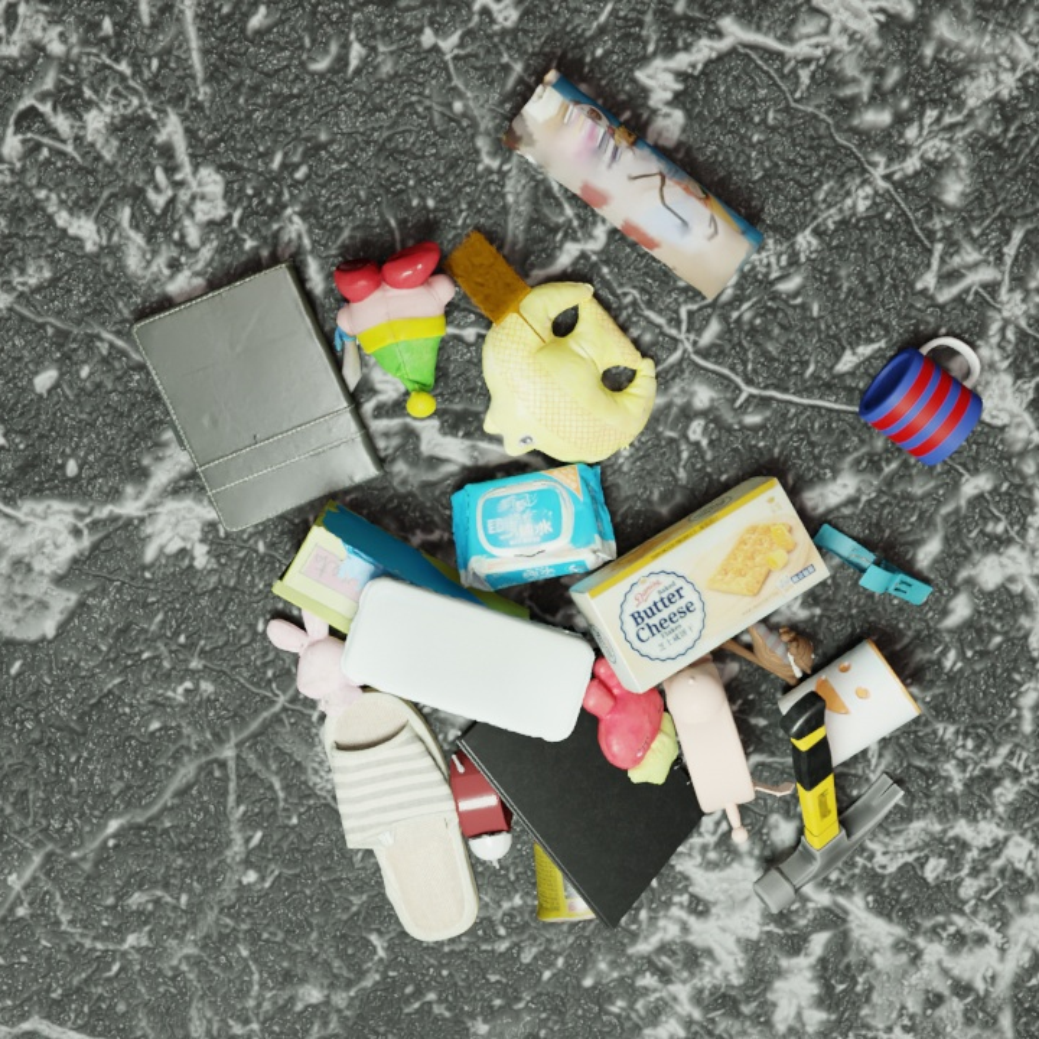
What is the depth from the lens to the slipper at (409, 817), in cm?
128.0
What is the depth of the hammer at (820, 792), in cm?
117.0
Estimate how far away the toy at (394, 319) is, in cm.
114.7
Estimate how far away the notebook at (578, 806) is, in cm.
122.9
